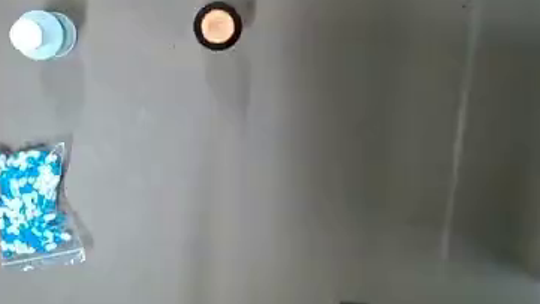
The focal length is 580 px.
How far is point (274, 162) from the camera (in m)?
0.623
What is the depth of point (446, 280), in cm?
64.0
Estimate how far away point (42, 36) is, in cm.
51.9
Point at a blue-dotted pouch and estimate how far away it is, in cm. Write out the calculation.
Pixel: (38, 228)
Edges: (26, 150), (44, 264)
Apparent size = √((44 − 26)² + (264 − 150)²) = 115 px
Physical size ≈ 13.1 cm
Depth = focal length × physical size / apparent size = 580 × 13.1 / 115 = 66.1 cm
